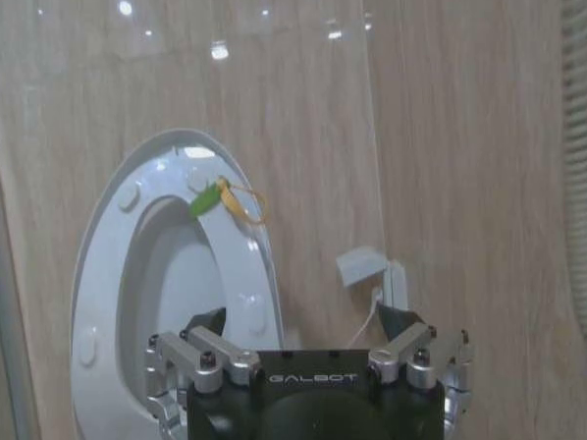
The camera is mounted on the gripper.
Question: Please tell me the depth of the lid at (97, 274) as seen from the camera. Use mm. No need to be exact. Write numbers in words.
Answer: five hundred sixty-three millimetres

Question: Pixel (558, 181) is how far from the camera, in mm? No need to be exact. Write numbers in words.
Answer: three hundred fifteen millimetres

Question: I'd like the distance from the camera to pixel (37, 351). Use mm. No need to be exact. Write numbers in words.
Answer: nine hundred eight millimetres

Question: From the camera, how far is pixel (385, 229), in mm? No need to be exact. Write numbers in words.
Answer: eight hundred ninety-six millimetres

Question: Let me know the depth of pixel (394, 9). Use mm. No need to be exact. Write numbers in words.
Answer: six hundred seventy-nine millimetres

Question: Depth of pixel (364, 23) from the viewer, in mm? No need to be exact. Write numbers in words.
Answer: eight hundred seventy-two millimetres

